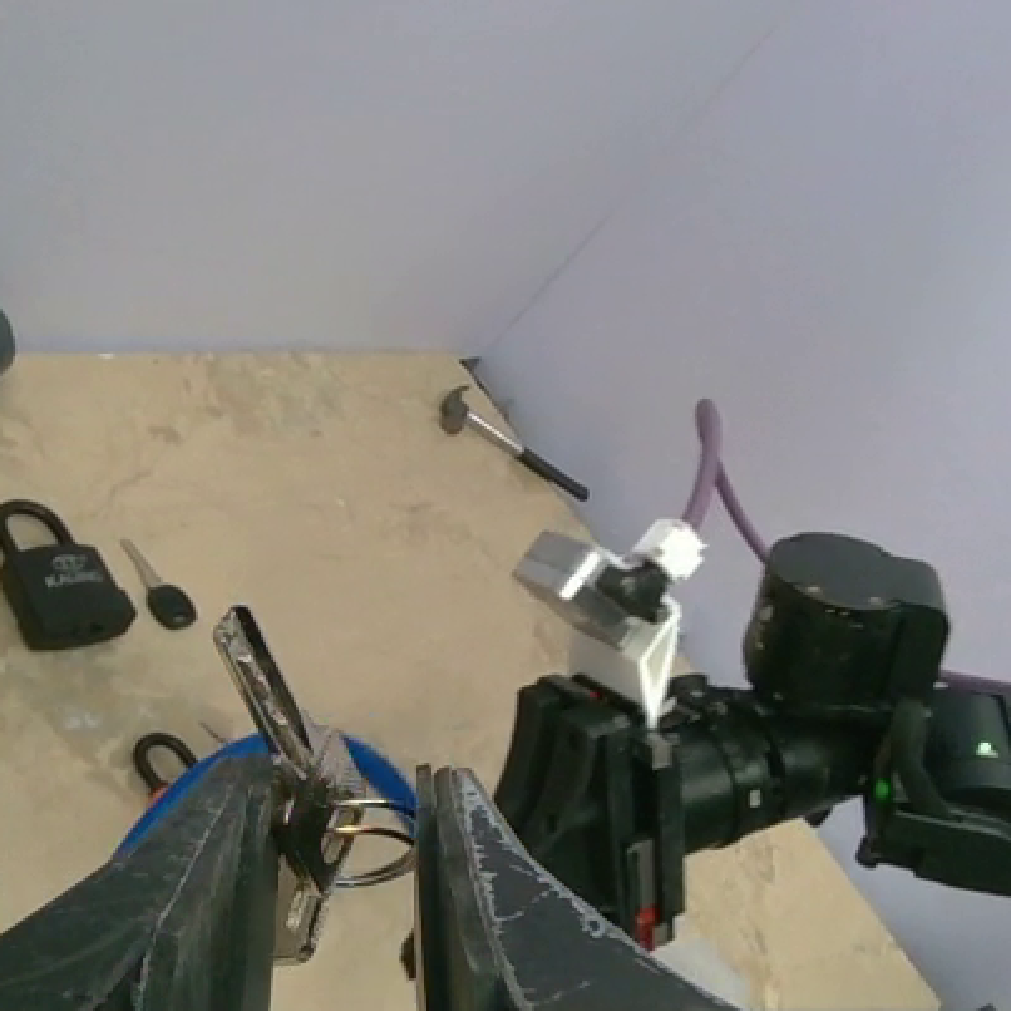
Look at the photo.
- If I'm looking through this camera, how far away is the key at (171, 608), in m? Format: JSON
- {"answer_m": 0.606}
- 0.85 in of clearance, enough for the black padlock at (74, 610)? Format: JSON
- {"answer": false}
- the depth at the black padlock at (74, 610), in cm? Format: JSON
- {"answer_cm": 53.4}
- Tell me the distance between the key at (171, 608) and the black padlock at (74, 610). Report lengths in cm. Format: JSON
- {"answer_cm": 7.9}
